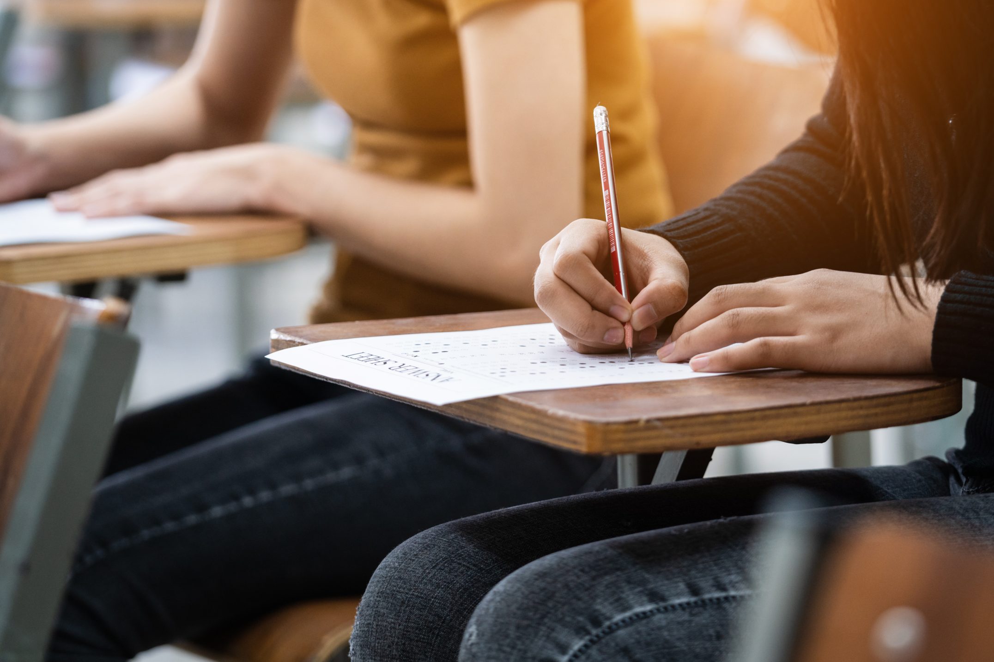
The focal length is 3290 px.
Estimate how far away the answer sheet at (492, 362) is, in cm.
211.4
